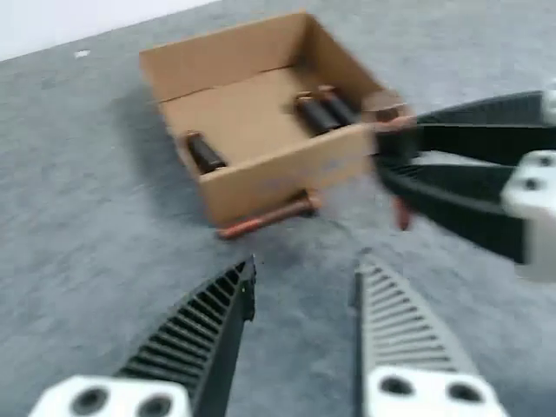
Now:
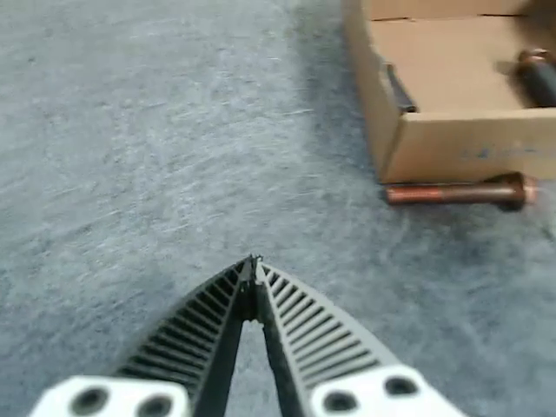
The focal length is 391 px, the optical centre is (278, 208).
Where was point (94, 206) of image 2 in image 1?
out of view
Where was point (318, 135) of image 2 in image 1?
[159, 202]
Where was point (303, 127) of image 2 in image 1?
[144, 200]
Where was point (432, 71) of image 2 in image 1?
[236, 126]
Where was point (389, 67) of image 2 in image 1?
[195, 136]
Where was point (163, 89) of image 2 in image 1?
[11, 203]
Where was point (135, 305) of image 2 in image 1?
[32, 398]
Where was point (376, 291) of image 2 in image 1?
hidden
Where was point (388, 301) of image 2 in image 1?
hidden
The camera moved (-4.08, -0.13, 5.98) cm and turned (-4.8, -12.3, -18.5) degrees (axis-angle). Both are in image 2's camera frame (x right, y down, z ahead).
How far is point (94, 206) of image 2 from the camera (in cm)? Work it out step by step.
Same point in image 1: out of view, so can't triangulate
Depth ≈ 21.6 cm
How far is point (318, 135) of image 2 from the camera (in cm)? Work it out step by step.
Same point in image 1: (159, 202)
Lens distortion: small
Corrected for the turn = (159, 202) rotated by (4.8, 12.3, 18.5) degrees = (257, 147)
Parallax in x = 257 - 318 = -61 px
Pixels from centre = 257 - 278 = -21 px
Depth = (focal length · move right - pixels from centre · move ahead) / parallax = (391 · (-4.08) - (-21) · 5.98) / (-61) = (-1595.28 - (-125.58)) / (-61) = -1469.7 / (-61) = 24.1 cm
